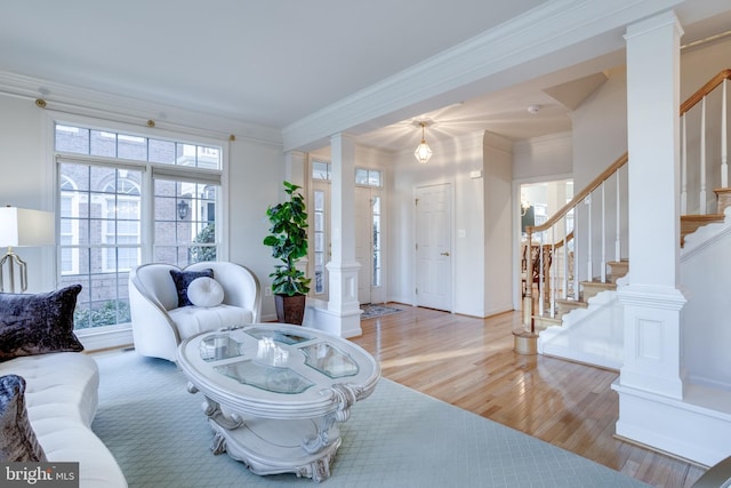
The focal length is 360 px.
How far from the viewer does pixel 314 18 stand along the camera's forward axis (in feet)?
8.16

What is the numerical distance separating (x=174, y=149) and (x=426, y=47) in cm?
317

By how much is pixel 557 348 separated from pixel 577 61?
8.39 ft

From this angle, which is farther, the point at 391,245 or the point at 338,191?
the point at 391,245

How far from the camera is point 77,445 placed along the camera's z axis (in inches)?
48.1

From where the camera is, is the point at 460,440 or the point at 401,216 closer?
the point at 460,440

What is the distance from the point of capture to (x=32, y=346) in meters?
2.07

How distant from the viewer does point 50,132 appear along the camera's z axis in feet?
11.4

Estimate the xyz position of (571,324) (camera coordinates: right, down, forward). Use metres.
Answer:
(1.98, 0.77, 3.43)

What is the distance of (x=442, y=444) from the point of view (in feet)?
6.57

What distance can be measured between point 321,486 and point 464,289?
4.15m

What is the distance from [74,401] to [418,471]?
162 cm

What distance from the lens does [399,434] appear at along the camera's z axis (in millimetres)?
2104

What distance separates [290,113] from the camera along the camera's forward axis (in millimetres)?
4395

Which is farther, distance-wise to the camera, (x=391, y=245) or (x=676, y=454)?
(x=391, y=245)

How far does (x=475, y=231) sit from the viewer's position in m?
5.28

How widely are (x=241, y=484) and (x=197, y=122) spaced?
4.00 m

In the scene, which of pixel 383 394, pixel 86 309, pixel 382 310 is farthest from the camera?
pixel 382 310

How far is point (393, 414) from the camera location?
235 centimetres

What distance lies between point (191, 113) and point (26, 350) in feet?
10.2

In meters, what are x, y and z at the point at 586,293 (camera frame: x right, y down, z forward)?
(2.14, 0.48, 3.46)

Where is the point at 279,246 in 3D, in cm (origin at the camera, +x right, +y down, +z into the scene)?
(-110, 3, 457)

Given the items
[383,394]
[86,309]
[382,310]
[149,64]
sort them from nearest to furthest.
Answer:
[383,394] < [149,64] < [86,309] < [382,310]
